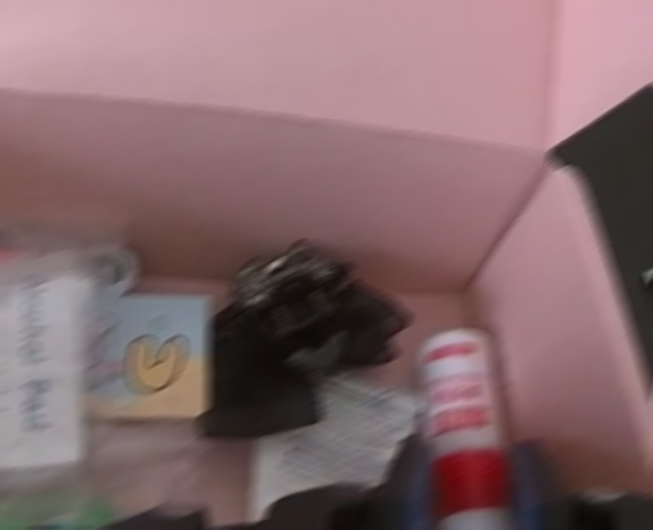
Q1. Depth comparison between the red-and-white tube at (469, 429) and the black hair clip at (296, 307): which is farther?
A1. That's the black hair clip.

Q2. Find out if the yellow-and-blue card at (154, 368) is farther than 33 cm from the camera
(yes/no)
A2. No

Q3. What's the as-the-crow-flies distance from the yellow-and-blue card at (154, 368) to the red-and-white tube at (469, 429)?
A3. ~7.0 cm

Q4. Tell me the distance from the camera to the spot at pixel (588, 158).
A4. The camera is 26.9 cm from the spot at pixel (588, 158).

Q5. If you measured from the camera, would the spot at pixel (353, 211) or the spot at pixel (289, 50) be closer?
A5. The spot at pixel (289, 50), by the look of it.

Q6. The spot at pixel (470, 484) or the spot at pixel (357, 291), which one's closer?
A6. It looks like the spot at pixel (470, 484) is nearer.

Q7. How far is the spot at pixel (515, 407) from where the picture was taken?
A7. 17.6 cm, roughly.

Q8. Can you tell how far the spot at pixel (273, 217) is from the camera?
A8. Roughly 17.9 cm from the viewpoint.

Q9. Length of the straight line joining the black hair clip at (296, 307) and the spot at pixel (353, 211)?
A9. I'd say 2.6 cm.

